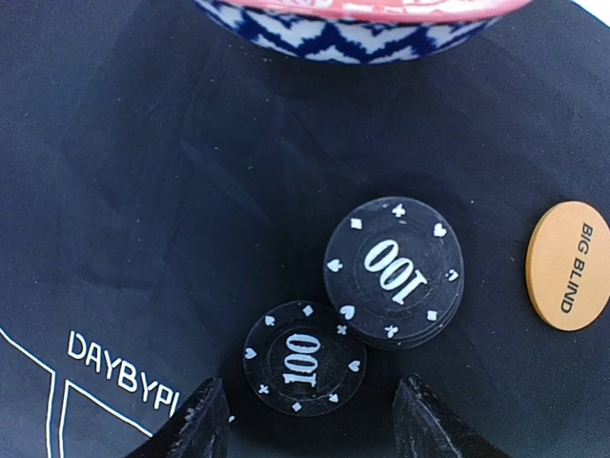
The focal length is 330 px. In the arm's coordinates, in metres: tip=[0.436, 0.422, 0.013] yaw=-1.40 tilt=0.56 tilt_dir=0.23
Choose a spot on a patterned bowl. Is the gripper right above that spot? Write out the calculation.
Patterned bowl: pixel (331, 31)
Going straight down, the gripper lands at: (311, 393)
Error right in the image ≈ 0.008 m
Error up in the image ≈ 0.085 m
Image right, in the arm's axes = (cos(yaw), sin(yaw)) = (cos(-1.40), sin(-1.40)) = (0.170, -0.985)
Image up, in the arm's axes = (-sin(yaw), cos(yaw)) = (0.985, 0.170)
Move = error right × image right + error up × image up = 0.008 × (0.170, -0.985) + 0.085 × (0.985, 0.170) = (0.085, 0.007) m
New position = tip + move = (0.436, 0.422) + (0.085, 0.007) = (0.521, 0.429) m
Length of the move = √(0.085² + 0.007²) = 0.085 m
Lined up (within 0.02 m)? 0.085 ≥ 0.02, so no
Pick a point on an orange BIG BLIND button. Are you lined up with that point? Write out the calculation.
Orange BIG BLIND button: pixel (568, 252)
Going straight down, the gripper lands at: (311, 393)
Error right in the image ≈ 0.094 m
Error up in the image ≈ 0.041 m
Image right, in the arm's axes = (cos(yaw), sin(yaw)) = (cos(-1.40), sin(-1.40)) = (0.170, -0.985)
Image up, in the arm's axes = (-sin(yaw), cos(yaw)) = (0.985, 0.170)
Move = error right × image right + error up × image up = 0.094 × (0.170, -0.985) + 0.041 × (0.985, 0.170) = (0.056, -0.086) m
New position = tip + move = (0.436, 0.422) + (0.056, -0.086) = (0.492, 0.336) m
Length of the move = √(0.056² + (-0.086)²) = 0.103 m
Lined up (within 0.02 m)? 0.103 ≥ 0.02, so no
